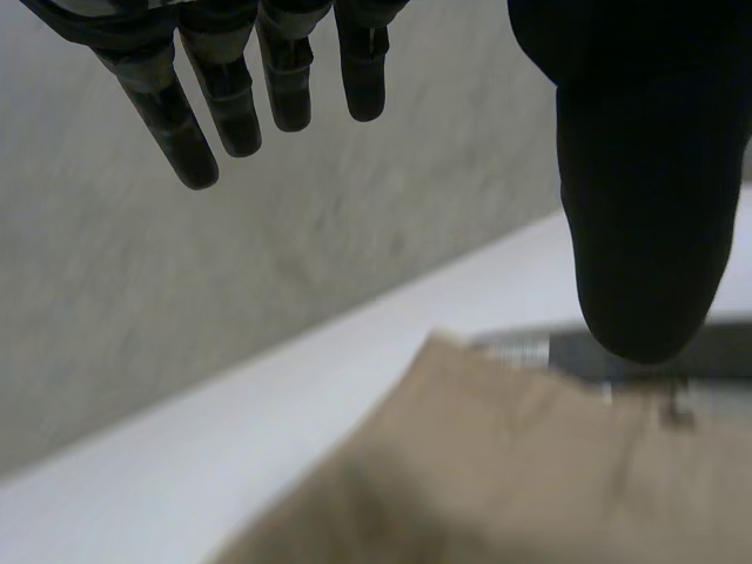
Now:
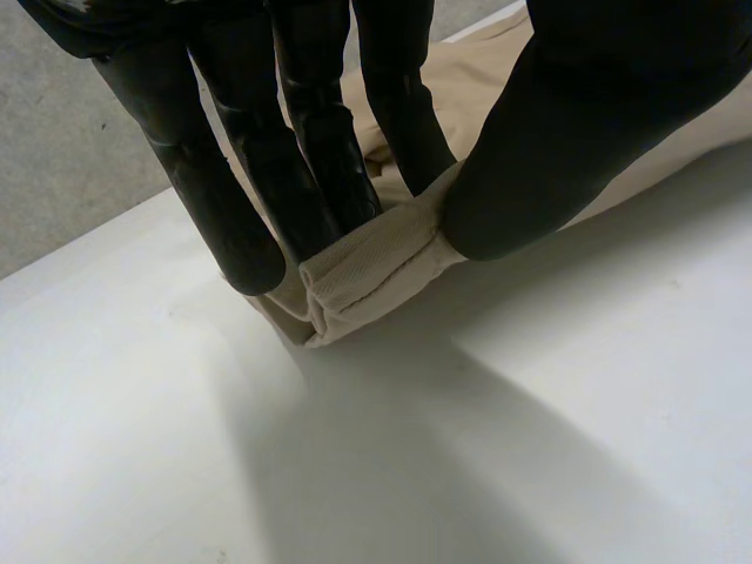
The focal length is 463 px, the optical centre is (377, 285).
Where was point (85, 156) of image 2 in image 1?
[105, 367]
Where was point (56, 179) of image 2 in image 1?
[74, 388]
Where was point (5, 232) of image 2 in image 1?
[12, 437]
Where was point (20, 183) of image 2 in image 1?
[39, 392]
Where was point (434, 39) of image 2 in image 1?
[447, 260]
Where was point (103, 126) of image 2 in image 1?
[128, 340]
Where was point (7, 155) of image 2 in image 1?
[35, 367]
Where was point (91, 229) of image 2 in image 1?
[95, 435]
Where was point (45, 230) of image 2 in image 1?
[51, 436]
